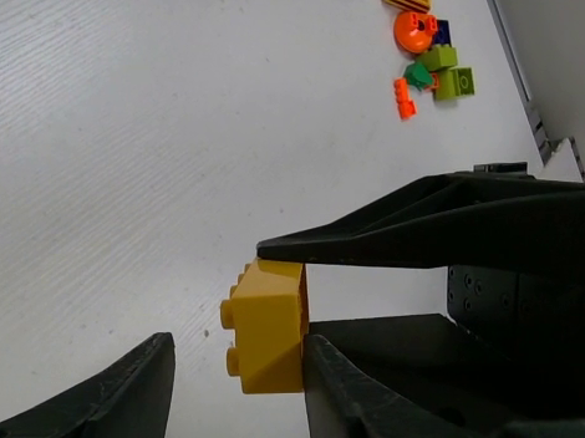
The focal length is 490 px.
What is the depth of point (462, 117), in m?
0.584
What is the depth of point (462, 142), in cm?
58.6
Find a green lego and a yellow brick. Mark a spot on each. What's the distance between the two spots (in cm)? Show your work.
Green lego: at (442, 59), depth ≈ 51.3 cm
Yellow brick: at (265, 309), depth ≈ 14.1 cm
Difference in the image plane ≈ 31.9 cm
Depth difference = 51.3 - 14.1 = 37.2 cm
Total distance = √(difference in the image plane² + depth difference²) = √(31.9² + 37.2²) = 49.0 cm
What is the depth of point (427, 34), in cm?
50.9
